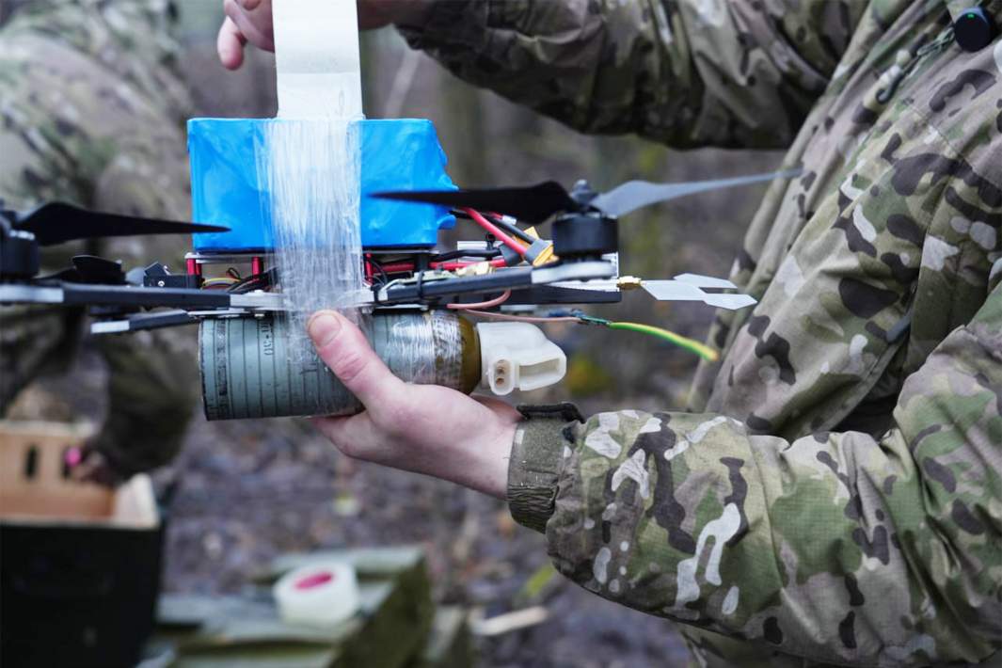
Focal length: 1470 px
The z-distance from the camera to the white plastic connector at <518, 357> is 34 inches.
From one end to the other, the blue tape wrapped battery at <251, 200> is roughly 6 inches.
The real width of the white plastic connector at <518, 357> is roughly 2 inches.
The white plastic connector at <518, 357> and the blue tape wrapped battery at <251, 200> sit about 7 inches from each other.
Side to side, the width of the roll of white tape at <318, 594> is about 4 inches.
